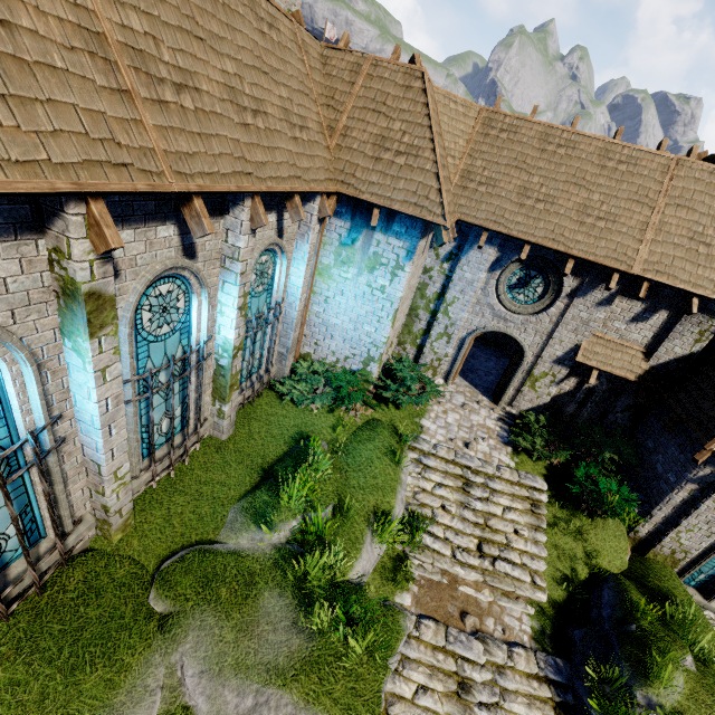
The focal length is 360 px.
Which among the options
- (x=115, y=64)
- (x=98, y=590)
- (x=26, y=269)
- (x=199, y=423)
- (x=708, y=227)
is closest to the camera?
(x=26, y=269)

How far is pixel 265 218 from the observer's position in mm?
6379

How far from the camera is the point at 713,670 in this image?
814cm

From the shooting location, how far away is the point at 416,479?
10758mm

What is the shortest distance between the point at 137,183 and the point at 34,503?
4.64 metres

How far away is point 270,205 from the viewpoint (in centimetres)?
768

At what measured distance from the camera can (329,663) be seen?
215 inches

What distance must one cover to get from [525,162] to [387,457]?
10013 mm

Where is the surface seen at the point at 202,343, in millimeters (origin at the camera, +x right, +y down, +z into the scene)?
(-2957, -267, 6832)

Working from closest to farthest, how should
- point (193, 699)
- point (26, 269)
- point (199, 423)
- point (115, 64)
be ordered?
point (26, 269) < point (115, 64) < point (193, 699) < point (199, 423)

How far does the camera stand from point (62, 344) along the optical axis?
4.47 metres

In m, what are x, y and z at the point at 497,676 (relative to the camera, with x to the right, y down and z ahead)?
(3.23, 7.35, 8.23)

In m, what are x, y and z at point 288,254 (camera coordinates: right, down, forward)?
(-1.79, -2.70, 9.33)

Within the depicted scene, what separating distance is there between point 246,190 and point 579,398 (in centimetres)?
1259

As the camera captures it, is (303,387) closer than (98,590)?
No

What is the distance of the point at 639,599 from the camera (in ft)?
30.5

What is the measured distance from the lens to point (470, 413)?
13.0 m

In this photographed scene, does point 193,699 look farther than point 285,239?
No

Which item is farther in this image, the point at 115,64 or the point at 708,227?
the point at 708,227

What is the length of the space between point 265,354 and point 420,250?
5.41 meters

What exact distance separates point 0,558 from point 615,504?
13478 mm

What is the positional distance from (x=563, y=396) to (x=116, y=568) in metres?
13.6

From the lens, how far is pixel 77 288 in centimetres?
398
